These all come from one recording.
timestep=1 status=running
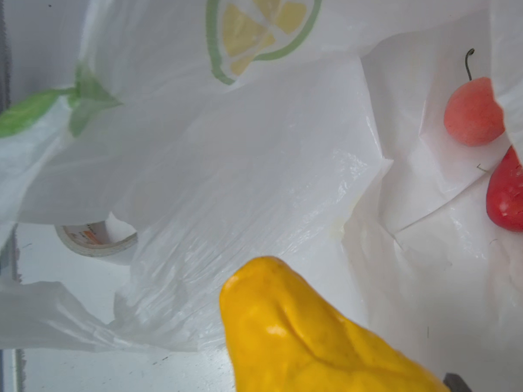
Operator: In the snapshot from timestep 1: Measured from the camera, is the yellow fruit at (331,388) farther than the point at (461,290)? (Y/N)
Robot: N
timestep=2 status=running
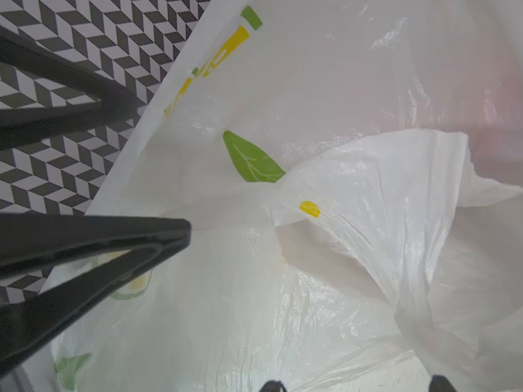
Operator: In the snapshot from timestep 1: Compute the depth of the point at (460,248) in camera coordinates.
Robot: 176mm
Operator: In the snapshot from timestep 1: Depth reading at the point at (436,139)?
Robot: 210mm
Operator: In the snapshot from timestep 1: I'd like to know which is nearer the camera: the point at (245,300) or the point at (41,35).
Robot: The point at (245,300)
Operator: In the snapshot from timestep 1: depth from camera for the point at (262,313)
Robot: 70mm
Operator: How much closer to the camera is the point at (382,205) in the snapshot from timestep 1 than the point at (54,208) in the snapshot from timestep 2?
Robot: 371mm
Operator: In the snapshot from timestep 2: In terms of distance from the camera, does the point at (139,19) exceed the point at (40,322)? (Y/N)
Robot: Y
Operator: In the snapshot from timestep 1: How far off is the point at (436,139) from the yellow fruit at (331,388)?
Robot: 214mm
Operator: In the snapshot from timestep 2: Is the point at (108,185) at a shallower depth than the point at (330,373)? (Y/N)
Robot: N
